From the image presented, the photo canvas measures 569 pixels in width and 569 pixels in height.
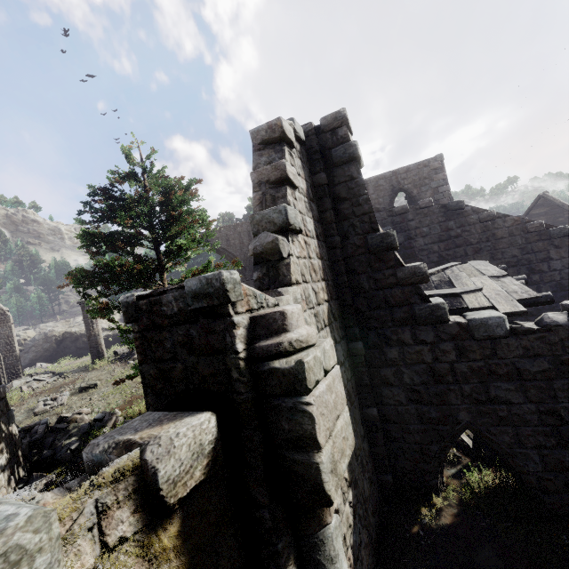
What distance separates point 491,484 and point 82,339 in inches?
1459

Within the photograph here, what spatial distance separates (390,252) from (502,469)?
6.19m

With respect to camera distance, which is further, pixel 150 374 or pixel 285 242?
pixel 285 242

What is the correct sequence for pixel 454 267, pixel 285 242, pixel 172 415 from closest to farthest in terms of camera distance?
pixel 172 415 < pixel 285 242 < pixel 454 267

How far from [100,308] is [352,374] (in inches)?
312

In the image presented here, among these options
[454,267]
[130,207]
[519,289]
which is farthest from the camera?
[454,267]

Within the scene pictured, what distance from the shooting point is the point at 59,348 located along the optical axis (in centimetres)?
3112

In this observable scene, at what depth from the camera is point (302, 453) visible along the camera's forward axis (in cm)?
241

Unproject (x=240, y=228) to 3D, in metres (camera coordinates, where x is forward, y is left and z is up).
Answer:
(25.12, 3.89, 4.99)

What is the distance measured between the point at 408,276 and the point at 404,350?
1.80 metres

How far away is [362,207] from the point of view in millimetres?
7102

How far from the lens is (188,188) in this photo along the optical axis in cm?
1196

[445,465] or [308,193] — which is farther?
[445,465]

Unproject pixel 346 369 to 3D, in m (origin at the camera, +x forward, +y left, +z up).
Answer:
(6.45, -1.40, -1.92)

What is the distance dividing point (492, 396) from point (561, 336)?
1793 mm

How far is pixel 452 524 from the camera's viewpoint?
20.1ft

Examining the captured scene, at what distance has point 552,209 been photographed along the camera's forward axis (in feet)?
71.1

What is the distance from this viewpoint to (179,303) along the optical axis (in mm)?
2723

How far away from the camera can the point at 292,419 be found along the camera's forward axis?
244cm

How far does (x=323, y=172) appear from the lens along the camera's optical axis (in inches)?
284

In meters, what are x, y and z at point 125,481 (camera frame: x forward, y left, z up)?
(1.73, 0.96, -1.19)

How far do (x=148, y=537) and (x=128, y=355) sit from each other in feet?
75.0

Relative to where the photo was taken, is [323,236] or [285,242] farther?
[323,236]
